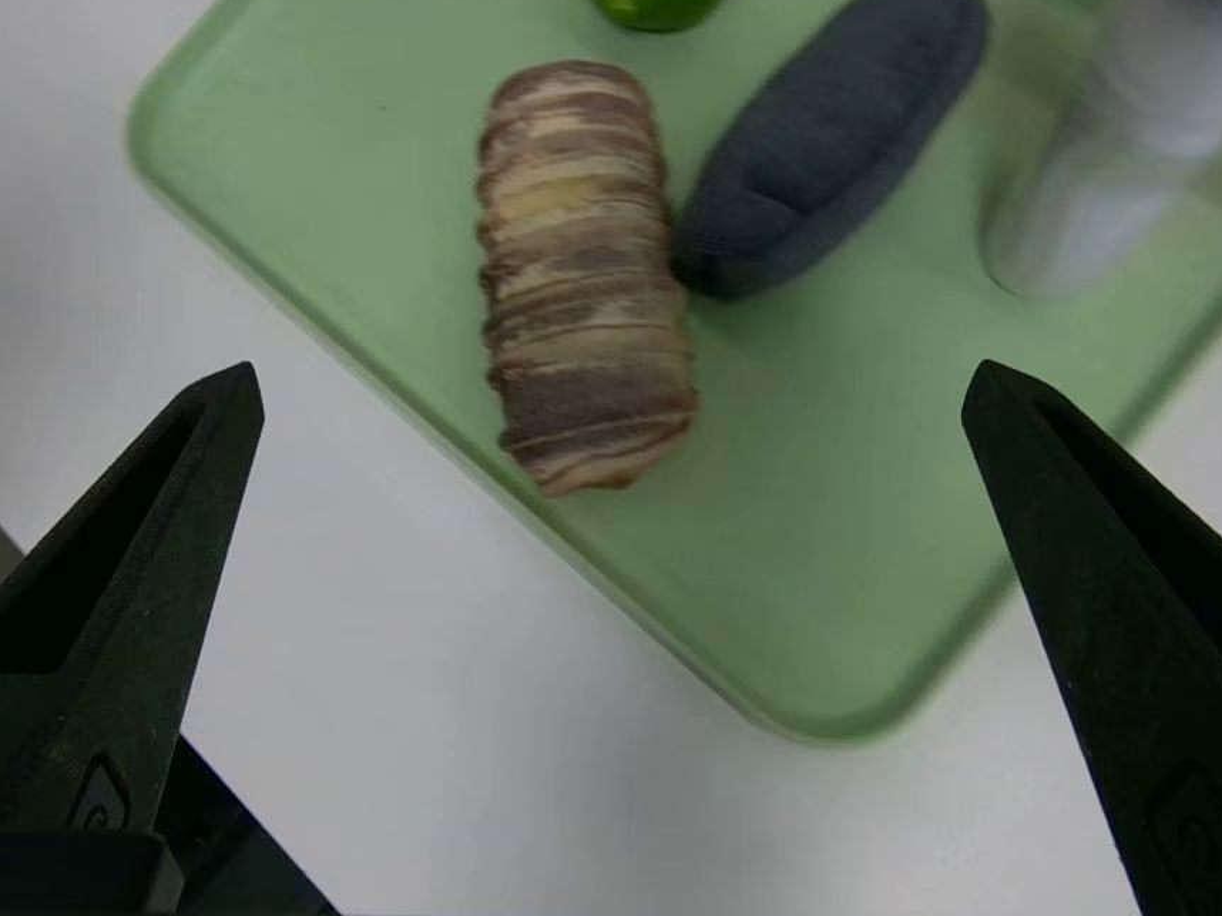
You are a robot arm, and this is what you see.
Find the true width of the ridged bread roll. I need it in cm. 6.3
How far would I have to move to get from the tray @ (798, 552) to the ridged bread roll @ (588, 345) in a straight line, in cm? 9.8
